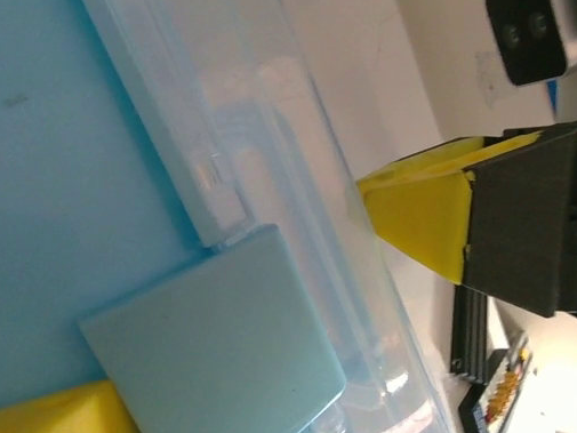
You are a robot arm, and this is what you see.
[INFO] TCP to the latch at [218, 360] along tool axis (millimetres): 7
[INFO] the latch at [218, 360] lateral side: left
